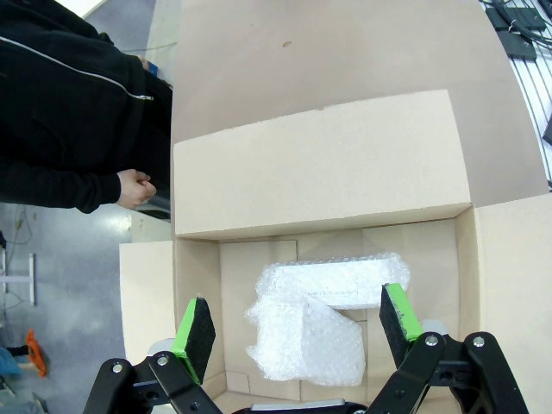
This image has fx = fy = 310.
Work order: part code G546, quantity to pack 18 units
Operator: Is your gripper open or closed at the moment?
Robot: It is open.
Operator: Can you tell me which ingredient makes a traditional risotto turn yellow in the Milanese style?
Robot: Saffron
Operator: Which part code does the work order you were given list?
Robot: The work order lists part code G546.
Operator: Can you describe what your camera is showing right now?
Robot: An open cardboard box holding bubble-wrapped items sits below a black and green gripper, with a person in dark clothing standing nearby.
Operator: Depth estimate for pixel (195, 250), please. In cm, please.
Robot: Approx. 42.1 cm.
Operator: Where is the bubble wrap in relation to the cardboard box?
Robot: The bubble wrap is inside the cardboard box.
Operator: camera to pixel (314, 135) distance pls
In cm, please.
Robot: Approx. 32.5 cm.
